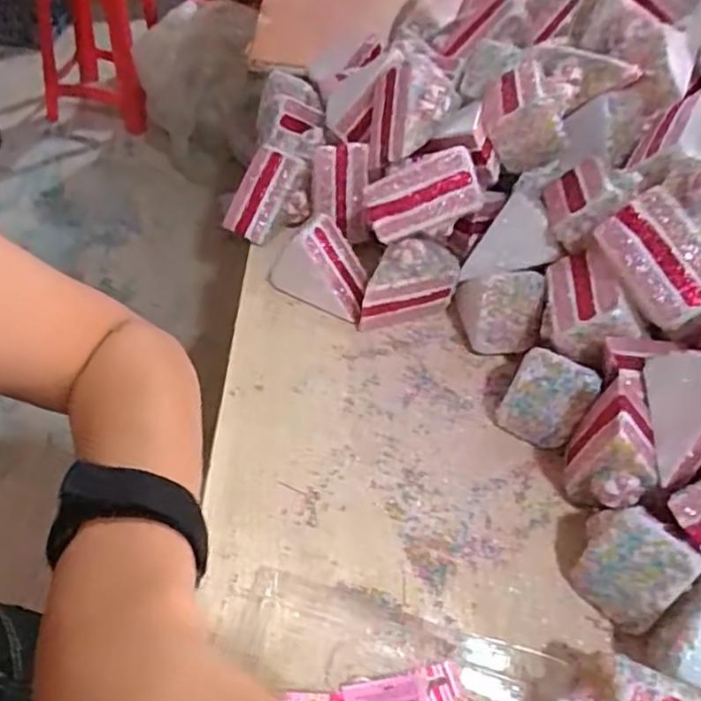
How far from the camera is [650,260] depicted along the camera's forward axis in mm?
463

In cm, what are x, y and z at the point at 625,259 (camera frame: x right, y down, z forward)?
(18.6, -6.0, 47.1)

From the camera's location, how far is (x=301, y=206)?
2.074ft

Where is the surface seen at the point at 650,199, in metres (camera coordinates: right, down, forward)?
(0.206, -0.102, 0.485)

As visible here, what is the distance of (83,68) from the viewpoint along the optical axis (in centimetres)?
242.4

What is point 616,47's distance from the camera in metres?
0.645

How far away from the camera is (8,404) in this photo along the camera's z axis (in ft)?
4.080

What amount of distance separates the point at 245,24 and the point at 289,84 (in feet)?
4.420

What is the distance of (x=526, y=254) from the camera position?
0.550 metres

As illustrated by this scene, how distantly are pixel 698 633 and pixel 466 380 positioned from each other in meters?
0.240

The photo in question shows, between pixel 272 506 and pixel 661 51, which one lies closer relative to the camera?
pixel 272 506

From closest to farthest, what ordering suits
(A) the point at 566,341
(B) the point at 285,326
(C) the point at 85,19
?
(A) the point at 566,341 < (B) the point at 285,326 < (C) the point at 85,19

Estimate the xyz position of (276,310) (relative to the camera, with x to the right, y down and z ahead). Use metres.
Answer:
(-0.066, -0.034, 0.561)

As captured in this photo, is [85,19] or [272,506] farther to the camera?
[85,19]

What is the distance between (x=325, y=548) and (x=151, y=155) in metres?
1.967

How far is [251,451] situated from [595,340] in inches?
10.05

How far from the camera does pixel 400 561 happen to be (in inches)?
16.03

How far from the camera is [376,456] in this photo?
466 millimetres

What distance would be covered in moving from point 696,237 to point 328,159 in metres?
0.295

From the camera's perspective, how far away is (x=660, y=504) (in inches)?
16.46

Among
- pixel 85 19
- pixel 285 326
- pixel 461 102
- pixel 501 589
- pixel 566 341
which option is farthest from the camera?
pixel 85 19

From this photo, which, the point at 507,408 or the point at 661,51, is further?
the point at 661,51

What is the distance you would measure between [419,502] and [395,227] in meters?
0.232
